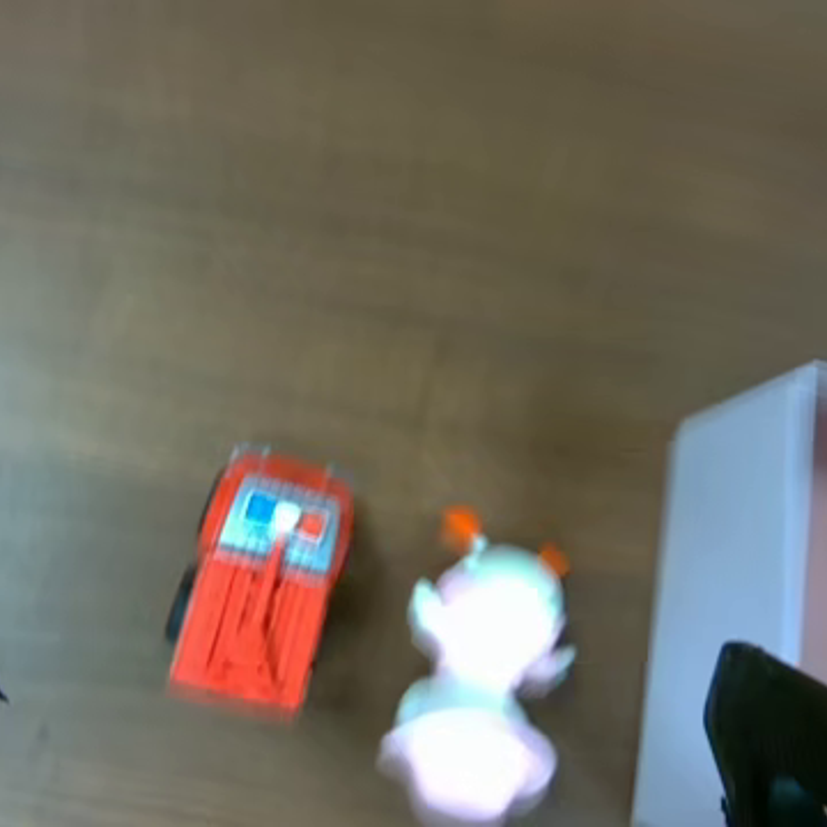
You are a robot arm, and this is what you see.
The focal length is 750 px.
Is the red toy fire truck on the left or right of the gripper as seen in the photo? left
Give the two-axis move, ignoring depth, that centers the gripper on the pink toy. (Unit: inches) right by 1.7, down by 6.4
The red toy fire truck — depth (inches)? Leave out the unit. 10.0
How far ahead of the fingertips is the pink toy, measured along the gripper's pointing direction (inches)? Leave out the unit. 4.7
